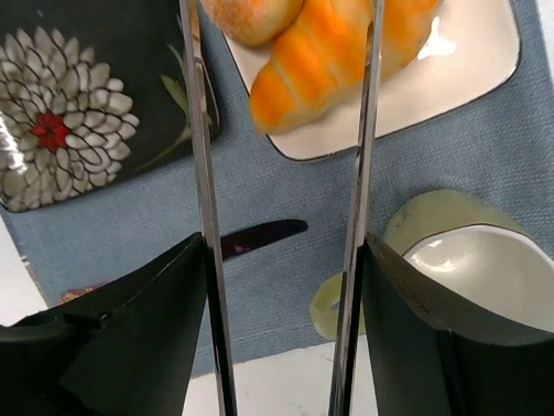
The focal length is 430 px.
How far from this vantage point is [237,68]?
0.262 meters

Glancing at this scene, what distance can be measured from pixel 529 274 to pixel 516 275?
15 mm

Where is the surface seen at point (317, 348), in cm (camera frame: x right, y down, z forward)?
(3.2, 10.8, 33.5)

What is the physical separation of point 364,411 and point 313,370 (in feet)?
0.172

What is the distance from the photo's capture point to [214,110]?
0.284m

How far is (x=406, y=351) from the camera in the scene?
0.083m

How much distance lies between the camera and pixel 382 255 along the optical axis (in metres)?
0.119

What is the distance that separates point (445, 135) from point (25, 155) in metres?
0.302

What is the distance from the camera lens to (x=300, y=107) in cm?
23.3

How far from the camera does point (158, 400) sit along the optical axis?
0.101m

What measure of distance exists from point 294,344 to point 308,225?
98mm

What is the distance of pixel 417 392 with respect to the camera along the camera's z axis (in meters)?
0.075

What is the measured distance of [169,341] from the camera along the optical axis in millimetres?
108

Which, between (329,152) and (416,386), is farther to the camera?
(329,152)

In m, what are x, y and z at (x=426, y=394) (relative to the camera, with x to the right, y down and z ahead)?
(0.025, 0.031, 0.070)

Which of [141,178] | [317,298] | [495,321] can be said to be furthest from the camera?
[141,178]

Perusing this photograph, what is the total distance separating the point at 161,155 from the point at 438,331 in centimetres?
25.9

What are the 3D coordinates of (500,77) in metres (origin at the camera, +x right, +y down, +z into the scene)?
(0.126, -0.073, 0.231)

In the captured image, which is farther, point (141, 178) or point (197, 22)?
point (141, 178)

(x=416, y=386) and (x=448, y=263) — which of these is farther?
(x=448, y=263)

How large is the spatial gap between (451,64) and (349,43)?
0.070 metres

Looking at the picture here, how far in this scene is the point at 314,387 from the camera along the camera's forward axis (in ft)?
1.135

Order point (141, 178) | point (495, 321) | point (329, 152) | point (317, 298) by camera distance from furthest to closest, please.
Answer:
point (141, 178) → point (329, 152) → point (317, 298) → point (495, 321)
